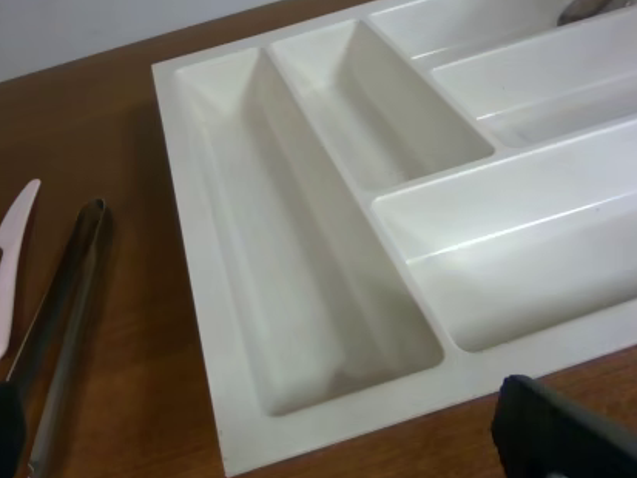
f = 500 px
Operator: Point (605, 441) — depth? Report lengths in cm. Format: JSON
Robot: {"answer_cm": 7.3}
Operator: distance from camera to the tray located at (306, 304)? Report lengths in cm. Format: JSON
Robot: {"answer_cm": 27.4}
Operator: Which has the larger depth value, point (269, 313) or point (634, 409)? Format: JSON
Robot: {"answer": "point (269, 313)"}
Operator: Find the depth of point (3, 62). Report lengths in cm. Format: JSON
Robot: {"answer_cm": 50.2}
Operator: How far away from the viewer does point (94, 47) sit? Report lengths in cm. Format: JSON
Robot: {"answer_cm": 52.6}
